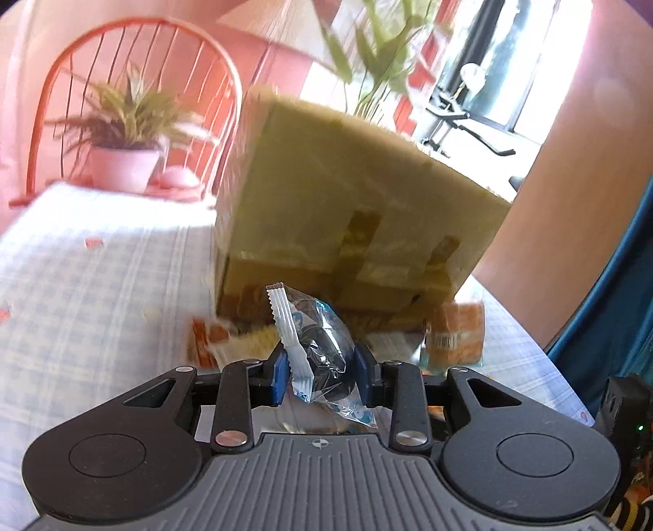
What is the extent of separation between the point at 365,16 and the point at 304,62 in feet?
0.623

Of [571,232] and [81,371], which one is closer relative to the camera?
[81,371]

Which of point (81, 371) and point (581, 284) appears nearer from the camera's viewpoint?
point (81, 371)

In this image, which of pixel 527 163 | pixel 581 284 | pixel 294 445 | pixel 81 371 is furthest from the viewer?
pixel 527 163

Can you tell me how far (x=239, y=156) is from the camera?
0.244 m

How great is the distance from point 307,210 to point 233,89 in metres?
0.412

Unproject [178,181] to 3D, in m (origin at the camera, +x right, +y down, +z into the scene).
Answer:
(-0.288, -0.190, 0.546)

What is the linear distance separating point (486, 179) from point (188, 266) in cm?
151.7

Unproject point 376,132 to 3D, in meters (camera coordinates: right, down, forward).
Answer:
(0.043, -0.112, 0.216)

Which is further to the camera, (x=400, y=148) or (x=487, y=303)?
(x=487, y=303)

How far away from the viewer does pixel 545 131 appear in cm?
116.0

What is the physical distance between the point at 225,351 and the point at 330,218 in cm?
14.2

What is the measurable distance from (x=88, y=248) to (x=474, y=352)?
50.1 centimetres

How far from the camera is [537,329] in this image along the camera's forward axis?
54.6 cm

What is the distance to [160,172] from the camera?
1.669 ft

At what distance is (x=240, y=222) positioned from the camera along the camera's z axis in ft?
0.774

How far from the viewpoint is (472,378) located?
0.277 feet

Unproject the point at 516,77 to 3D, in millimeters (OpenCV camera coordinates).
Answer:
(1201, -1224, 1287)

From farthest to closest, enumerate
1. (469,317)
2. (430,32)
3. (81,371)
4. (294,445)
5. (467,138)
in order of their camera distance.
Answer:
(467,138) > (430,32) > (469,317) > (81,371) > (294,445)

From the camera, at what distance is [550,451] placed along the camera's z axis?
0.145 ft

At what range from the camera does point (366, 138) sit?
0.215 meters

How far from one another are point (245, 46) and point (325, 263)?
1.505 ft

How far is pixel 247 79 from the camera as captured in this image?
1.576 feet
